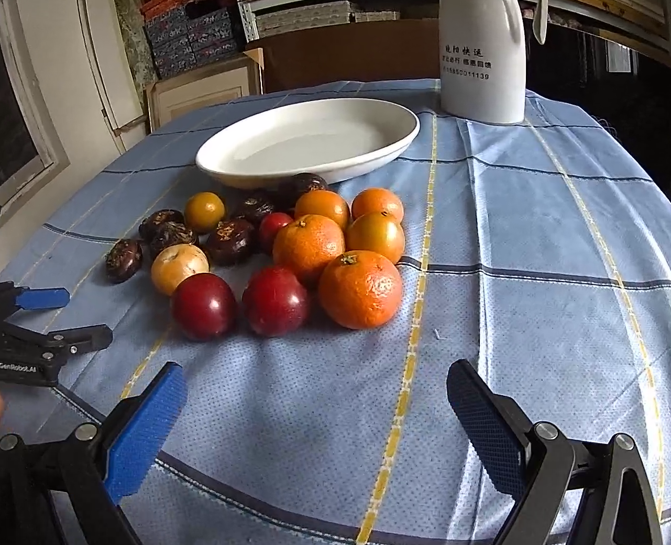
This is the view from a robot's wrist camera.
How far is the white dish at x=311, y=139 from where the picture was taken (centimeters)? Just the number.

38.9

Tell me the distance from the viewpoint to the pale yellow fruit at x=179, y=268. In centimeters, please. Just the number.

19.9

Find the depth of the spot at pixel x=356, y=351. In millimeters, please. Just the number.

171

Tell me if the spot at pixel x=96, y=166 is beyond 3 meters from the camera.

No.

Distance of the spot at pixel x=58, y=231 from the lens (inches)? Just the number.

13.7

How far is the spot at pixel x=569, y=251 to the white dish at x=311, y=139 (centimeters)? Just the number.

32.2

